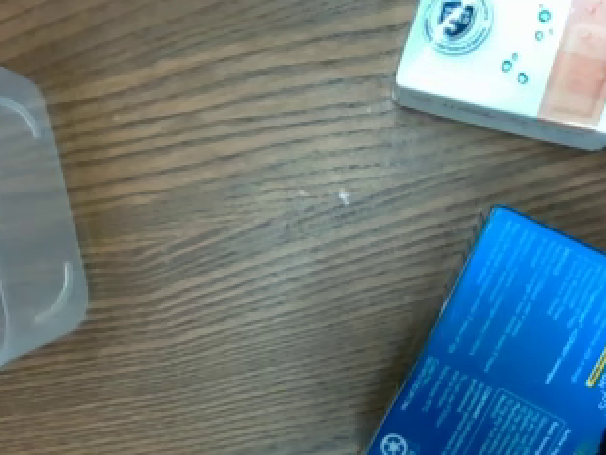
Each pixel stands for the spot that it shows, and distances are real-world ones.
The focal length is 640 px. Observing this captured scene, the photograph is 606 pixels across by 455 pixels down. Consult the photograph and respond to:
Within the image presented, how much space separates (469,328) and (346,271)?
0.181 feet

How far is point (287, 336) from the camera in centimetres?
25.6

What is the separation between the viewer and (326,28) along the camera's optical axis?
0.251 metres

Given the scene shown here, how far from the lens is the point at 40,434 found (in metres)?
0.272

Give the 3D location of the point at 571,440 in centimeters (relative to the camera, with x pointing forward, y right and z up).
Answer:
(21.2, 8.9, -7.0)

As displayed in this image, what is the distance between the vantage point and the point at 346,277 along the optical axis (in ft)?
0.826

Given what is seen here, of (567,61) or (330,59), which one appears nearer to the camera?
(567,61)

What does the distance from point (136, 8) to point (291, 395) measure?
17.1cm

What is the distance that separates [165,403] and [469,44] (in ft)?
0.596

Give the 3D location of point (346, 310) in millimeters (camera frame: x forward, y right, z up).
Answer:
(252, 17, -33)

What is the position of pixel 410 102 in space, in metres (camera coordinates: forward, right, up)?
(0.233, 0.039, 0.045)

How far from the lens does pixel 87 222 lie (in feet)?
0.874

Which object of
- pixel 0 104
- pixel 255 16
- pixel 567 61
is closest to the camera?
pixel 567 61

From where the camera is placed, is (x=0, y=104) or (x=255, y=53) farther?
(x=255, y=53)

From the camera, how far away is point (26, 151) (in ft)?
0.792

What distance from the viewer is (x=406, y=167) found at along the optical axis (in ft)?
0.813

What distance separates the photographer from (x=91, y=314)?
0.267m

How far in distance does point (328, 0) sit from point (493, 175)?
0.306 ft

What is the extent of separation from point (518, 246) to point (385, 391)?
0.079m

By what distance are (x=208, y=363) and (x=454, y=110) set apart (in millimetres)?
138

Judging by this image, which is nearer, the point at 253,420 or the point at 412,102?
the point at 412,102

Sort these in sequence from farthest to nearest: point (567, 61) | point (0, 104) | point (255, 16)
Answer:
point (255, 16), point (0, 104), point (567, 61)

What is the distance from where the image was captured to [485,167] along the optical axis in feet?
0.800
